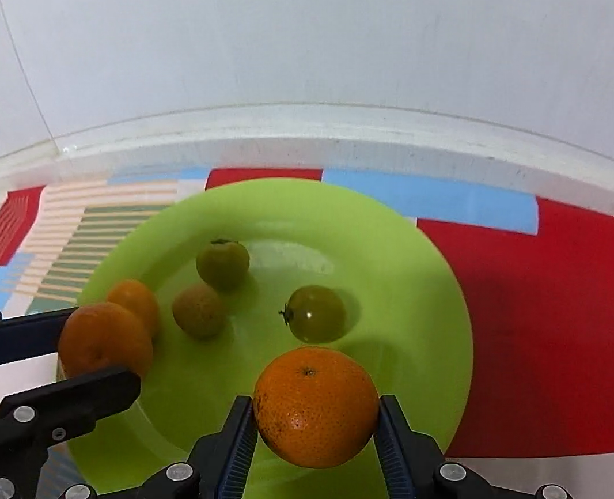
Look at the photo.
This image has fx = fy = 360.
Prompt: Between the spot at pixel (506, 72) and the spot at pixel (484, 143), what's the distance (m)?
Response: ~0.055 metres.

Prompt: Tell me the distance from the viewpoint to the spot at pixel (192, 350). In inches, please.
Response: ~6.7 inches.

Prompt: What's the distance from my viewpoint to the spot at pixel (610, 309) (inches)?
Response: ~6.5 inches.

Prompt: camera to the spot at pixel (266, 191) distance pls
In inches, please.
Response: ~9.0 inches.

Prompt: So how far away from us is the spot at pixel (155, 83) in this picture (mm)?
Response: ~233 millimetres.

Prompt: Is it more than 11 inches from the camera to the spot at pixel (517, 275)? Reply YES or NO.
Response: NO.

